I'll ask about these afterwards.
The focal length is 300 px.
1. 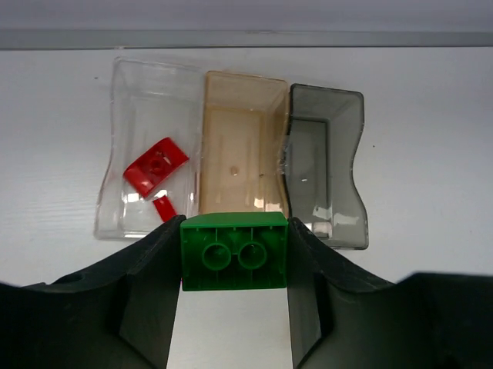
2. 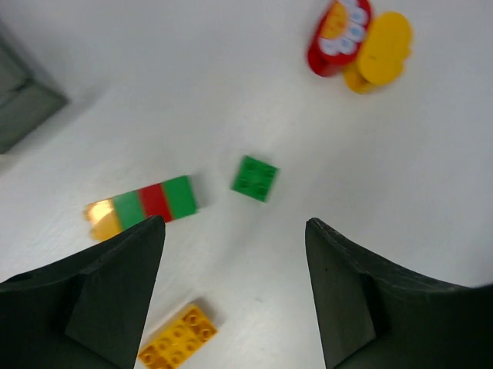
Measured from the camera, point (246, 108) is 267 mm away.
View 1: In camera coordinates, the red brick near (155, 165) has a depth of 295 mm.
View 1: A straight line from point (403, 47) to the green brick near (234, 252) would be 430 mm long.
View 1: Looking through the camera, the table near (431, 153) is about 392 mm away.
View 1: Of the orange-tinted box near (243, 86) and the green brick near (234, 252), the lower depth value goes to the green brick.
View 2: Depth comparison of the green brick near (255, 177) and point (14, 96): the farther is the green brick near (255, 177).
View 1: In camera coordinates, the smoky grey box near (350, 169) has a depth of 365 mm.
